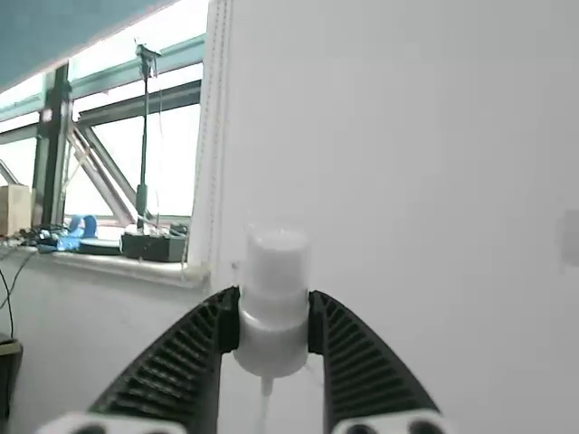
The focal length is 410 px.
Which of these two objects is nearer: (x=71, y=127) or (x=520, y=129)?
(x=520, y=129)

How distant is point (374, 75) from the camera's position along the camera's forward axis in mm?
558

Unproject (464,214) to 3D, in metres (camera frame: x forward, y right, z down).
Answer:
(0.472, 0.205, 0.000)

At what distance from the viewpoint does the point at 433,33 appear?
514 millimetres

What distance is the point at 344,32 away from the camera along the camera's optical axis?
23.32 inches

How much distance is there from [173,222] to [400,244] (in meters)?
0.625

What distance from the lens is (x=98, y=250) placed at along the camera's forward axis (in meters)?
1.010

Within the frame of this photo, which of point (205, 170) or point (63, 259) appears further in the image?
point (63, 259)

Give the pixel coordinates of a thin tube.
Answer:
(267, 385)

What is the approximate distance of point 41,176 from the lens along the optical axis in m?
1.422

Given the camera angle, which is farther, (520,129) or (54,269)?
(54,269)

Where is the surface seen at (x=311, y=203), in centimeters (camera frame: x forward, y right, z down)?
(60.0, 3.7, -1.6)

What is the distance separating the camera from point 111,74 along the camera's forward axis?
3.924 ft

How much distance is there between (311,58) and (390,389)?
60.2cm

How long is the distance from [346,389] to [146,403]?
4.2 centimetres

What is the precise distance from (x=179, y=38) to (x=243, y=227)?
1.958 ft

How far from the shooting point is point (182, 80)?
1007mm

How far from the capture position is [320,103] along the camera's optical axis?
1.985 ft
